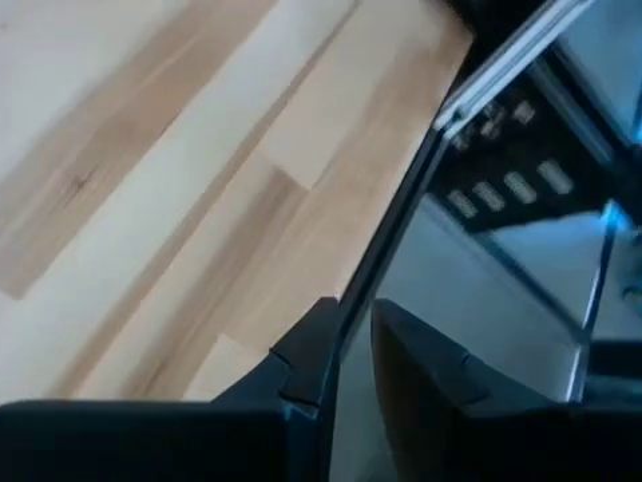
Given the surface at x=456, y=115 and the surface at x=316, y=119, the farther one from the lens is the surface at x=456, y=115.
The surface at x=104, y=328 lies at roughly 206 mm from the camera.
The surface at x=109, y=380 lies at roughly 204 mm from the camera.
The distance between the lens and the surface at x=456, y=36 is 359 mm.
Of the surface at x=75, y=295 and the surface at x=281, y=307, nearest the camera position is the surface at x=75, y=295.
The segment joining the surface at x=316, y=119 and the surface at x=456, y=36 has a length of 166 mm.
